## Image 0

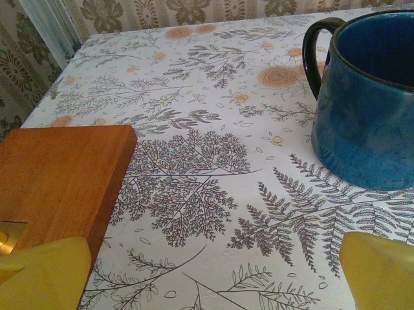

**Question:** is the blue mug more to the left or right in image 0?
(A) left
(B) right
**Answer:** B

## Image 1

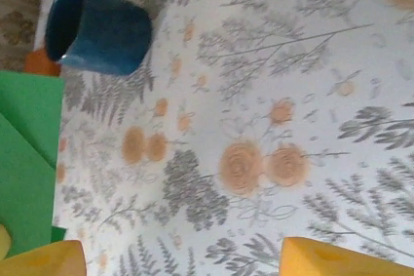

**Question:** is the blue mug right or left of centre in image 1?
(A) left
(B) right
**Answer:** A

